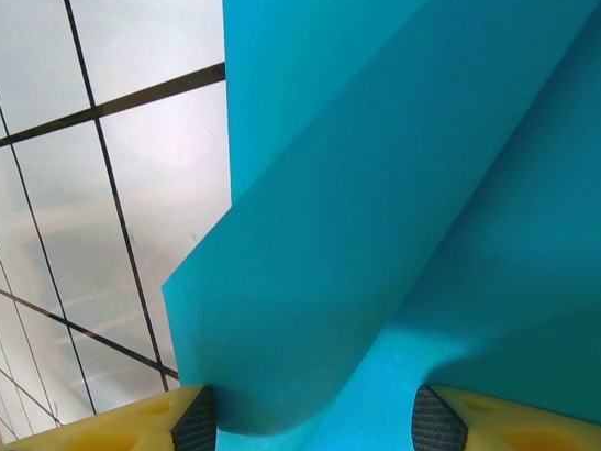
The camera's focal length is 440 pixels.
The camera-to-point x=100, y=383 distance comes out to 231 mm.
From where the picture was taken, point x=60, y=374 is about 281 mm away.
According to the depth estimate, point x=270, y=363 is 90 mm from the camera.
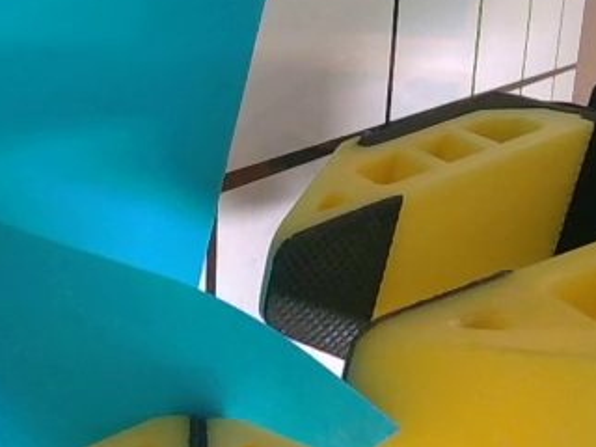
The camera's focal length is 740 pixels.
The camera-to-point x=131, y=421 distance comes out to 89 mm.
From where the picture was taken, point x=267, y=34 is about 161 mm away.
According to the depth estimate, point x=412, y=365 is 89 mm from the camera.
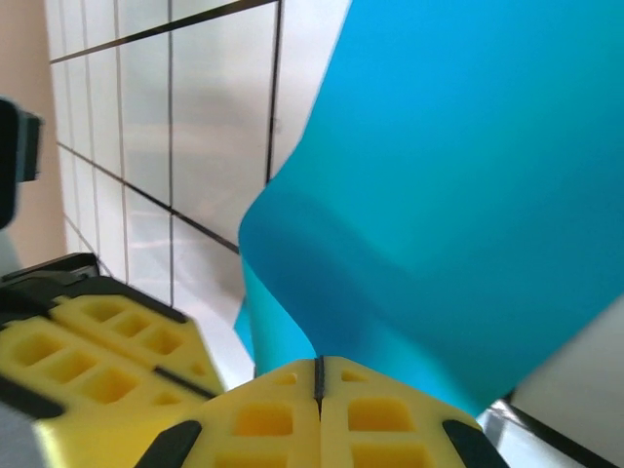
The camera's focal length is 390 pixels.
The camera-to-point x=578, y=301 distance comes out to 74 mm.
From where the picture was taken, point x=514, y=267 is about 83 mm away.
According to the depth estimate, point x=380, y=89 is 104 mm from the camera.
